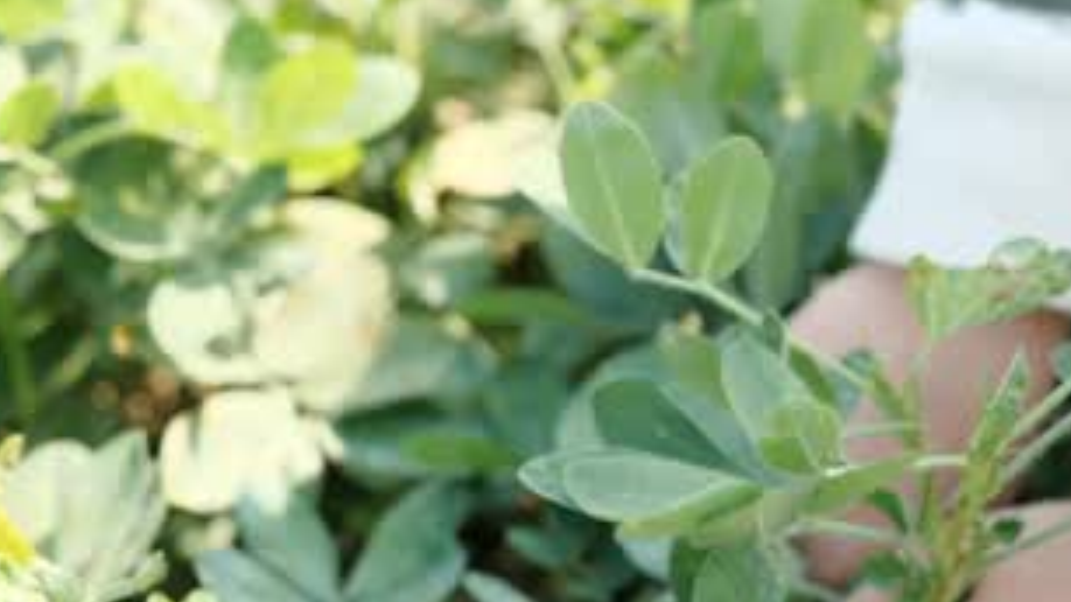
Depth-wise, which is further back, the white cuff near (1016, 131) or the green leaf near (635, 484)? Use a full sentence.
When the white cuff near (1016, 131) and the green leaf near (635, 484) are compared by camera distance, the farther is the white cuff.
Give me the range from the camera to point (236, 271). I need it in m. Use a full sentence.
The camera is separated from point (236, 271) by 1.081 metres.
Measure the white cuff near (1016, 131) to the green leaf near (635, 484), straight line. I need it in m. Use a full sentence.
distance from the white cuff near (1016, 131) to the green leaf near (635, 484) is roughly 0.239 metres
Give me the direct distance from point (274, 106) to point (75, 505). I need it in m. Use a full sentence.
A string stretched from point (274, 106) to point (75, 505) would measure 0.128 metres.
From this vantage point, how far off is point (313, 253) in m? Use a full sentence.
The depth of point (313, 253) is 1.097 metres.
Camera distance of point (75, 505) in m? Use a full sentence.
In camera coordinates, point (75, 505) has a depth of 0.994 metres.
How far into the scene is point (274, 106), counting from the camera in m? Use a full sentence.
Point (274, 106) appears at a camera distance of 1.056 metres.
